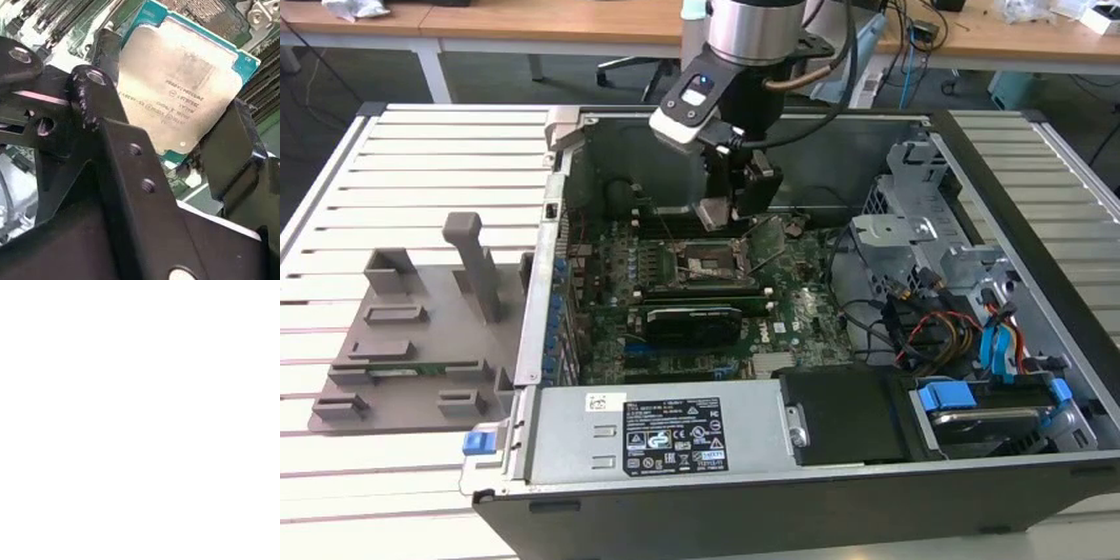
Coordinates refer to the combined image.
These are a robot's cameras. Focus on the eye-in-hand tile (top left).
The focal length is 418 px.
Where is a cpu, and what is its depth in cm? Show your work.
Pixel: (176, 92)
Edges: (119, 53), (219, 116)
Apparent size = √((219 - 119)² + (116 - 53)²) = 118 px
Actual size ≈ 4.2 cm
Depth = focal length · actual size / apparent size = 418 · 4.2 / 118 = 14.9 cm
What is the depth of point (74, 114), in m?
0.103
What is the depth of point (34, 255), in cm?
6.2
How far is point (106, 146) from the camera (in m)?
0.082
